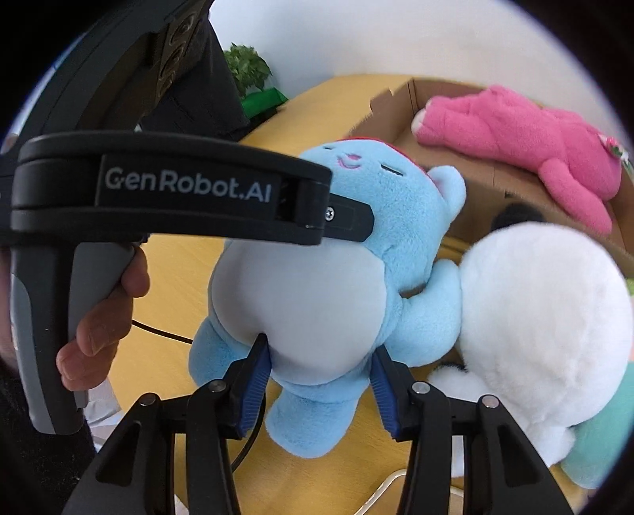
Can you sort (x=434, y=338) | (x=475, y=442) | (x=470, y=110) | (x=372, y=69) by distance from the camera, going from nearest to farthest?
1. (x=475, y=442)
2. (x=434, y=338)
3. (x=470, y=110)
4. (x=372, y=69)

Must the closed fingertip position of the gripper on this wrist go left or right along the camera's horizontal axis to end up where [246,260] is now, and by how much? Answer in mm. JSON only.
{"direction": "left", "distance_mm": 35}

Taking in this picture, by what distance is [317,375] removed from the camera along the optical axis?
108 millimetres

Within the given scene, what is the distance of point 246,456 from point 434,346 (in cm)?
18.8

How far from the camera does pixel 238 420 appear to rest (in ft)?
0.203

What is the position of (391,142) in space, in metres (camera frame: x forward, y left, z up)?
(0.341, -0.118, 0.214)

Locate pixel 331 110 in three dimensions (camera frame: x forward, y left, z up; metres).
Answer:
(0.519, -0.033, 0.418)

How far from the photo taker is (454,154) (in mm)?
293

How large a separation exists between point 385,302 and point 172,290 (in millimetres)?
317

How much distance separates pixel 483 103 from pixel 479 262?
0.289 metres

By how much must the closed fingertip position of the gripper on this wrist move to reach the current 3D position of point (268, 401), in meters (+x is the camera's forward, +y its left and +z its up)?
(0.067, 0.047, -0.078)

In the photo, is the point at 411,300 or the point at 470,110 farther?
the point at 470,110

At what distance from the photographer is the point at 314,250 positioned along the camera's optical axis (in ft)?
0.344

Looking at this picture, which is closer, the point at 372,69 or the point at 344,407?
the point at 344,407

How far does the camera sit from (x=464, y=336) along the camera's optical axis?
0.117 metres

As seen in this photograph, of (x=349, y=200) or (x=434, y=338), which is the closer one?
(x=349, y=200)

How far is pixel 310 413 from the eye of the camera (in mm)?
113

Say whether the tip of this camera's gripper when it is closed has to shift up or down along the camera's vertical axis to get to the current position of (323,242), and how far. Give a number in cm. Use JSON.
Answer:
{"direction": "up", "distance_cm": 5.0}

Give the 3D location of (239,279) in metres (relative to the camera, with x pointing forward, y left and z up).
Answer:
(0.112, 0.038, -0.002)

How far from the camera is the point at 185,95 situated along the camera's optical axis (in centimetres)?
41.1

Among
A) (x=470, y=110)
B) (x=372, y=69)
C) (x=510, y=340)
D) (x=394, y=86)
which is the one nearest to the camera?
(x=510, y=340)

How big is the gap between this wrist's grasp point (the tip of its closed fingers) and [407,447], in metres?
0.119

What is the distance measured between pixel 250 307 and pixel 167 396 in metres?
0.219

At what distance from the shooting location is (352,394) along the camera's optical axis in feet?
0.367

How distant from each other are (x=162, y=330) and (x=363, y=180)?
310 mm

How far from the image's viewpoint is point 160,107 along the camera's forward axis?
39.7 cm

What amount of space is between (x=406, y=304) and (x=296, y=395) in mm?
75
